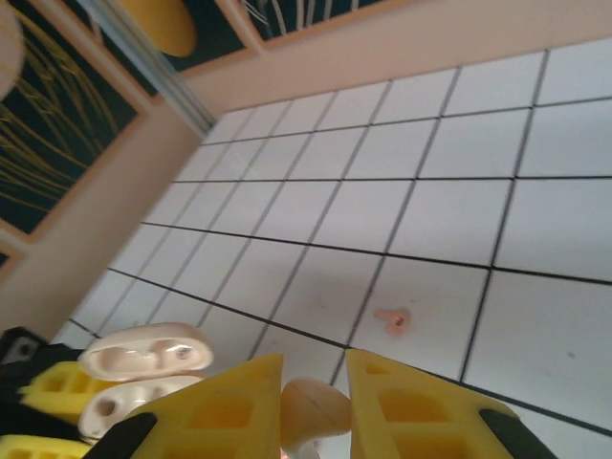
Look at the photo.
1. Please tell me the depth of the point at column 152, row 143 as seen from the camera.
31.0 in.
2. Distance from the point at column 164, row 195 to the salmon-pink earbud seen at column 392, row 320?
21.7 in.
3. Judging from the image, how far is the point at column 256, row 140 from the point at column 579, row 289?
20.9 in.
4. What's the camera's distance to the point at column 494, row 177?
14.4 in.
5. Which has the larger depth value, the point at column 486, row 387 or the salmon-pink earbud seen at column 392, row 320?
The salmon-pink earbud seen at column 392, row 320.
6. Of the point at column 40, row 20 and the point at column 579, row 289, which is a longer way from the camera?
The point at column 40, row 20.
